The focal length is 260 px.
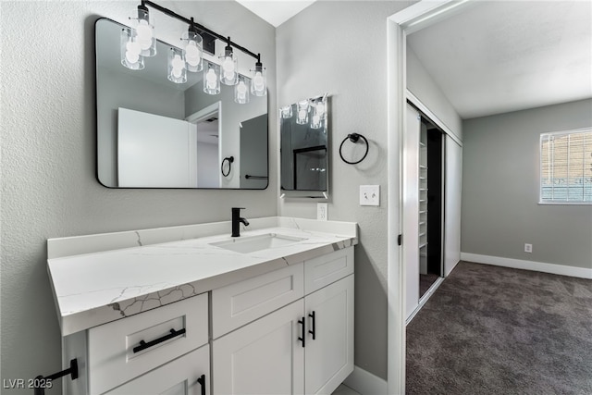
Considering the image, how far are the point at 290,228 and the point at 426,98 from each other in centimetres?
196

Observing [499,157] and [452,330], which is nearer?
[452,330]

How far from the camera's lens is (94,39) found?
1.15 m

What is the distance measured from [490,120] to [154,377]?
5.16m

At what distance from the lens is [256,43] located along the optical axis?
1.84m

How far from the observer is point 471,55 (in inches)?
91.8

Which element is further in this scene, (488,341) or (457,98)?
(457,98)

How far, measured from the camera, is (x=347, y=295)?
1.46 m

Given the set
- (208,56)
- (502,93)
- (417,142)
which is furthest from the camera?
(502,93)

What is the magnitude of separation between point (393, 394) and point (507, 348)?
1169 mm

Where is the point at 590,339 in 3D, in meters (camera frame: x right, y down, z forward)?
(2.31, 1.11, 2.01)

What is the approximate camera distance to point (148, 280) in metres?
0.77

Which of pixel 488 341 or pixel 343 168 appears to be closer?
pixel 343 168

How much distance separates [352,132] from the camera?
5.05 ft

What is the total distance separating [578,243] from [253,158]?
4.52 metres

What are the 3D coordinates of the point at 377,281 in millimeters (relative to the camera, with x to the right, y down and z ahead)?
(461, 474, 1448)

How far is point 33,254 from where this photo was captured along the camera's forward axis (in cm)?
100

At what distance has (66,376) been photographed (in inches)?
39.3

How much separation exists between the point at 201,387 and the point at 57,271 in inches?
24.7

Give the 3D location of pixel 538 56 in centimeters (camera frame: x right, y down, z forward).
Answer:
(221, -128, 234)

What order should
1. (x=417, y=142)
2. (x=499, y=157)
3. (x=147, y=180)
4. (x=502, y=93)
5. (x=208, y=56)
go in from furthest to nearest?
(x=499, y=157) > (x=502, y=93) > (x=417, y=142) > (x=208, y=56) > (x=147, y=180)

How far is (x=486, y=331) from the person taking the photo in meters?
2.13

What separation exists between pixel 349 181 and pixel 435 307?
190 cm
